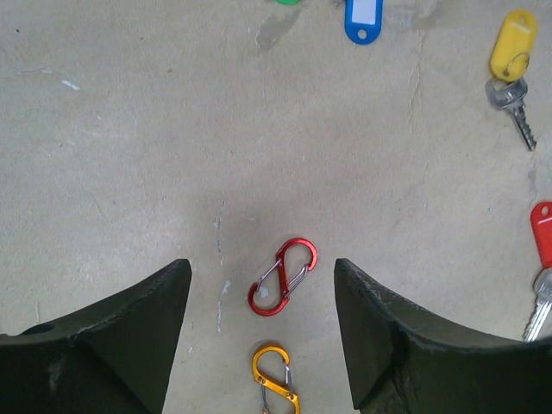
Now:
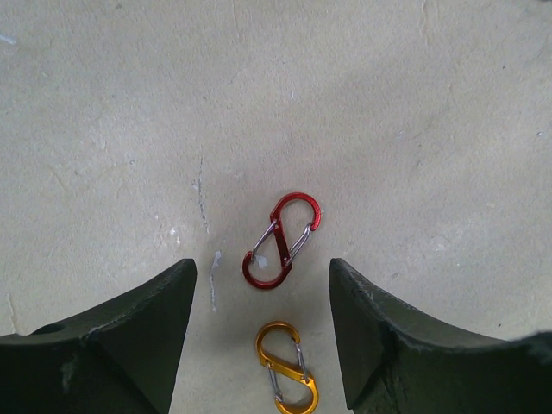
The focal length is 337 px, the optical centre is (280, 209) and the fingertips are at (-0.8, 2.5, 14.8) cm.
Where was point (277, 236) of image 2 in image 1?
[280, 272]
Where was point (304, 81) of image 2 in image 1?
[314, 148]
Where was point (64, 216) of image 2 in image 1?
[98, 238]
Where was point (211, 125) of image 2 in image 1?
[235, 175]
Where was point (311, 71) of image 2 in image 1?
[320, 141]
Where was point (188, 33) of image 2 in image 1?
[224, 99]
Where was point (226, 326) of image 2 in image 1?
[227, 345]
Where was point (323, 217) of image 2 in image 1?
[318, 259]
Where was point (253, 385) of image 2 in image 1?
[244, 399]
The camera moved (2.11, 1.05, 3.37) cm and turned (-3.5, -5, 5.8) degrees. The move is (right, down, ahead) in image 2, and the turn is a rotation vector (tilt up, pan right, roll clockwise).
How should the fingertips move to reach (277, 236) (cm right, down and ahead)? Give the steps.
In image 1: (280, 272)
Lens distortion: small
Without the rotation = (280, 272) rotated by (3.5, 5, -5.8) degrees = (315, 249)
Parallax in x = 315 - 277 = 38 px
Pixels from centre = 315 - 280 = 35 px
Depth = (focal length * move right - pixels from centre * move ahead) / parallax = (337 * 2.11 - 35 * 3.37) / 38 = (711.07 - 117.95) / 38 = 593.12 / 38 = 15.6 cm
Right of the camera = (x - centre x) * depth / focal length = (277 - 280) * 15.6 / 337 = -0.1 cm
Down from the camera = (y - centre y) * depth / focal length = (236 - 209) * 15.6 / 337 = 1.2 cm
Offset = (right, down, depth) - fingertips = (-0.1, 1.2, 15.6) - (-0.8, 2.5, 14.8) = (0.7, -1.3, 0.8) cm
Between the fingers? maybe
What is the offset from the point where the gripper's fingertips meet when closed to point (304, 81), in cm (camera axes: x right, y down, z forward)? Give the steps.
In image 1: (314, 148)
Lens distortion: small
Without the rotation = (314, 148) rotated by (3.5, 5, -5.8) degrees = (337, 121)
Parallax in y = 121 - 81 = 40 px
Pixels from centre = 121 - 209 = -88 px
Depth = (focal length * move down - pixels from centre * move ahead) / parallax = (337 * 1.05 - (-88) * 3.37) / 40 = (353.85 - (-296.56)) / 40 = 650.41 / 40 = 16.3 cm
Right of the camera = (x - centre x) * depth / focal length = (304 - 280) * 16.3 / 337 = 1.2 cm
Down from the camera = (y - centre y) * depth / focal length = (81 - 209) * 16.3 / 337 = -6.2 cm
Offset = (right, down, depth) - fingertips = (1.2, -6.2, 16.3) - (-0.8, 2.5, 14.8) = (2.0, -8.7, 1.5) cm
Between the fingers? no
